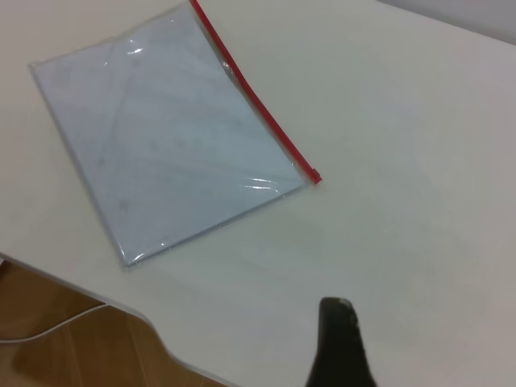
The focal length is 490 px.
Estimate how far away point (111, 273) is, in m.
0.49
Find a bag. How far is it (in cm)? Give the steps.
Pixel: (170, 130)
Edges: (77, 169), (250, 88)
Apparent size = √((250 − 77)² + (169 − 88)²) = 191 px
Real size ≈ 23.2 cm
Depth = focal length × real size / apparent size = 490 × 23.2 / 191 = 59.5 cm
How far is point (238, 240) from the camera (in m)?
0.51
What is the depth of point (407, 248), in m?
0.52
